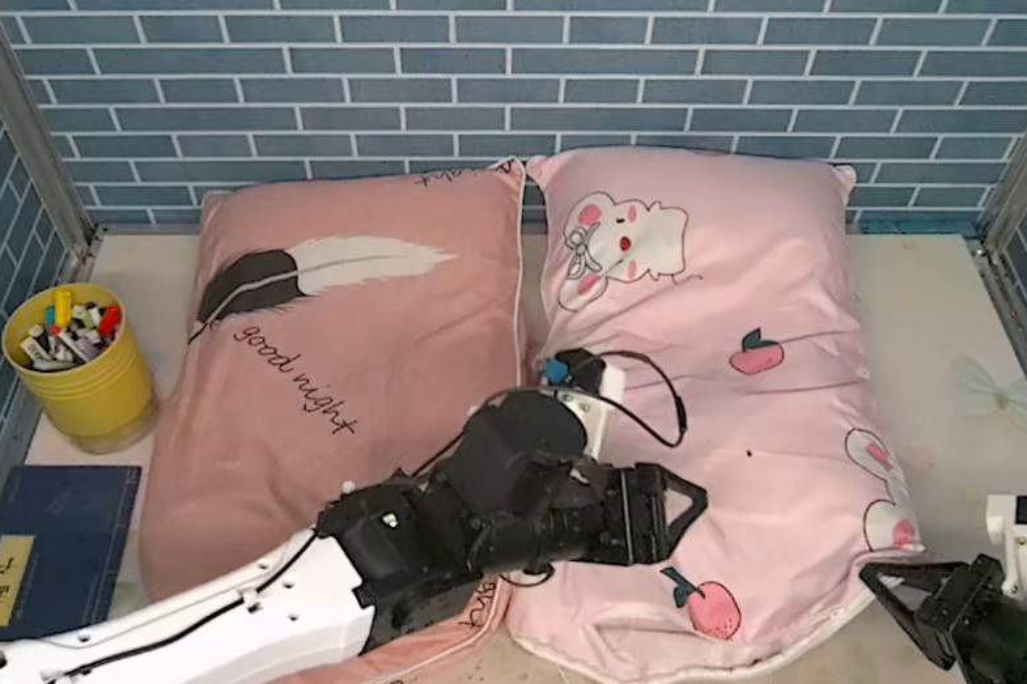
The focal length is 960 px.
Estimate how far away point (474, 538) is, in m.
0.559
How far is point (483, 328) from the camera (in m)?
1.051
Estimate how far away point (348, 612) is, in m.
0.510
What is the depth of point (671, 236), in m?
1.048
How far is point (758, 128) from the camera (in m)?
1.149
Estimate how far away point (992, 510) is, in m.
0.725
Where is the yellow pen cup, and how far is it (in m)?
(73, 343), 0.945 m
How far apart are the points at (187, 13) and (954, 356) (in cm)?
94.0
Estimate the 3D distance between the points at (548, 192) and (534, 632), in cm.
53.7
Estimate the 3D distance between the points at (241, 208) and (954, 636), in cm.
88.1
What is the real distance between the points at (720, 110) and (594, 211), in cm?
20.2
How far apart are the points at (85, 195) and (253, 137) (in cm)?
24.5
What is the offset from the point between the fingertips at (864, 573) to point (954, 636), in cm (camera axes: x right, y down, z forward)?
2.1, 1.4, -10.6
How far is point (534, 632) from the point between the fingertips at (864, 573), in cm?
28.8
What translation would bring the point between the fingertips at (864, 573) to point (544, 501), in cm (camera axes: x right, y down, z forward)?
-25.8, -9.0, -17.3
